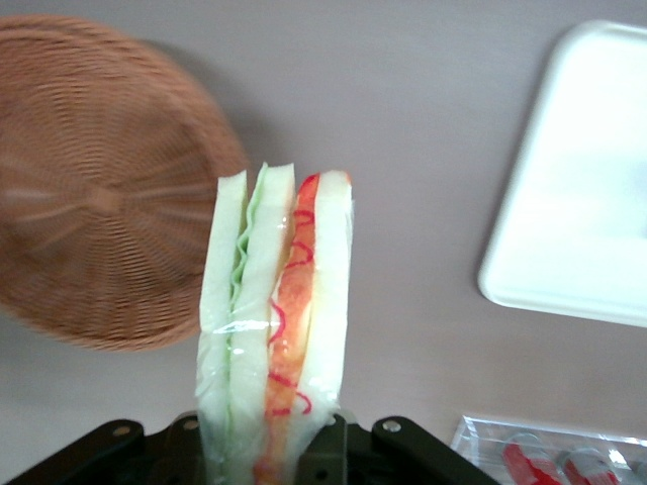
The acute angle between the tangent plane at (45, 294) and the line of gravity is 40°.
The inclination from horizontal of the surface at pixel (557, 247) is 0°.
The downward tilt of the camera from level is 68°.
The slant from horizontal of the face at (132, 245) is 2°.
